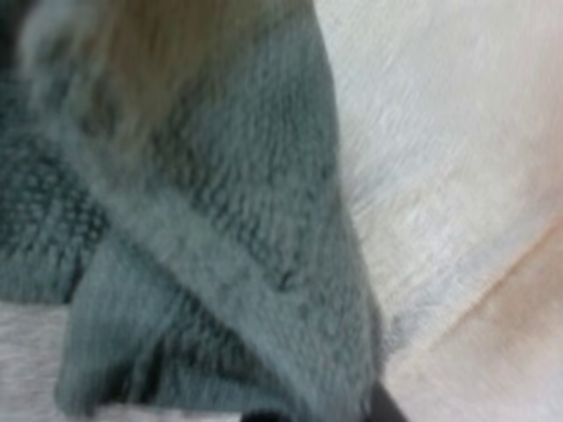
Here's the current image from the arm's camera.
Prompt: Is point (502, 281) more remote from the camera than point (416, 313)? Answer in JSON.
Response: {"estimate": true}

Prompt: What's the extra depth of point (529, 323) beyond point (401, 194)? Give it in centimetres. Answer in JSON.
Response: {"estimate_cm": 6.7}

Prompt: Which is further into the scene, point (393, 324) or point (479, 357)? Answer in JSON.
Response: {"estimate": "point (479, 357)"}

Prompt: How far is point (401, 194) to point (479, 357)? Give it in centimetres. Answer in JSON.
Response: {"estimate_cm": 9.6}

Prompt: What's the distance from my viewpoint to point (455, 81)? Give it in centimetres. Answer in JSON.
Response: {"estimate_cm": 23.4}

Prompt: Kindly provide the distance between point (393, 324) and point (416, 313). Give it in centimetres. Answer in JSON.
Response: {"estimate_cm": 1.5}

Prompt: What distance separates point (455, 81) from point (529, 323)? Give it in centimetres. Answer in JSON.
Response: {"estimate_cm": 13.5}

